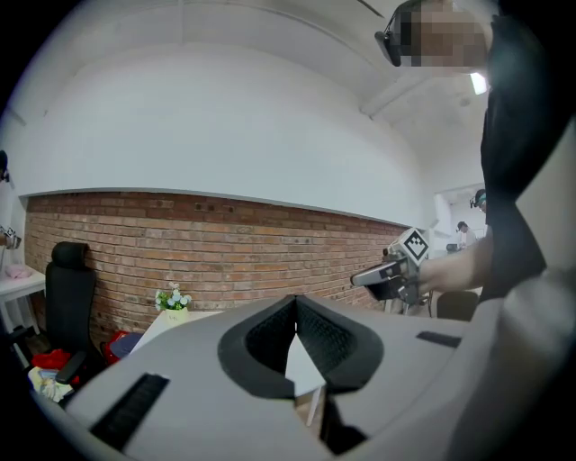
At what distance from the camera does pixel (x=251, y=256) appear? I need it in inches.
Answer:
32.4 inches
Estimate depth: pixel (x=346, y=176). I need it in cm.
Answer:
102.2 centimetres
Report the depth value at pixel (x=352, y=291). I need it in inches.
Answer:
45.9 inches
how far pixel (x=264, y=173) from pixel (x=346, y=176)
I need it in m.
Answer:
0.675 metres
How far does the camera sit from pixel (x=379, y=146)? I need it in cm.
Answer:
133.1 centimetres
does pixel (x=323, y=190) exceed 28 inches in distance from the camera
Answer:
yes
